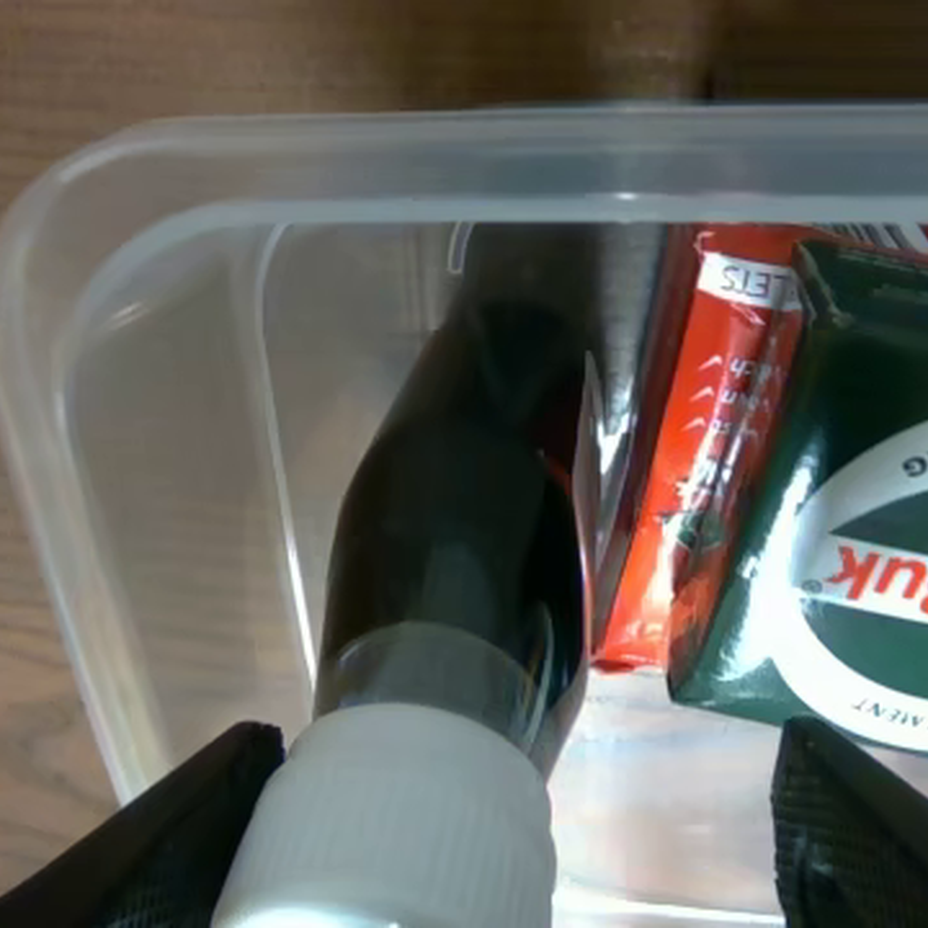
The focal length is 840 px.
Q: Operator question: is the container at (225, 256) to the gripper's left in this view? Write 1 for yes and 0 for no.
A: 1
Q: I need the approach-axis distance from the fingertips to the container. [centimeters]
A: 9.2 centimeters
